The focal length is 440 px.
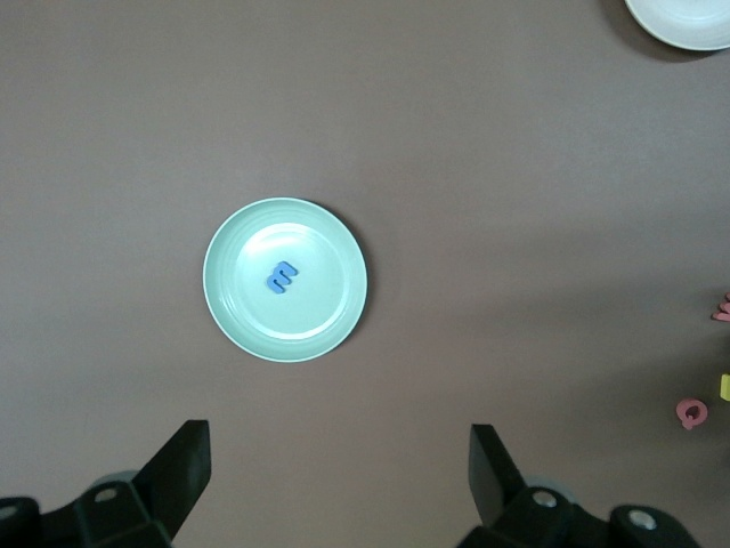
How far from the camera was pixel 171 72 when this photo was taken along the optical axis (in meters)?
0.528

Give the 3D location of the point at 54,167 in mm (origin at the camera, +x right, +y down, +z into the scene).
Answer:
(-397, -141, 553)

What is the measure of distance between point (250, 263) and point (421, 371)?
0.832 ft

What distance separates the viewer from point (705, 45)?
47.3cm

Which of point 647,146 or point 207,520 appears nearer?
point 647,146

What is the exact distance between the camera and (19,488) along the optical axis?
621 mm

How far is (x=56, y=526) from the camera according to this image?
10.0cm

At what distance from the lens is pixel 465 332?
1.799 ft

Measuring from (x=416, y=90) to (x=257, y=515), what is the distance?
59.0cm

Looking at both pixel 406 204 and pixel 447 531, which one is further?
pixel 447 531

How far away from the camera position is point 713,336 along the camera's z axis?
0.530 meters

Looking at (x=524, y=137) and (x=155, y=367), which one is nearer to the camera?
(x=524, y=137)

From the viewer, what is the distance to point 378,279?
0.546m

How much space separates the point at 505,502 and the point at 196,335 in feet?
1.730

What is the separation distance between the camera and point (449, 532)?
1.931 feet

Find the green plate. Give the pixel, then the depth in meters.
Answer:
(325, 314), 0.549 meters

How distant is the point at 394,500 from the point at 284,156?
0.466 metres

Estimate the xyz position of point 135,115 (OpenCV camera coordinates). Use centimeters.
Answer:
(-28.6, -20.0, 53.8)
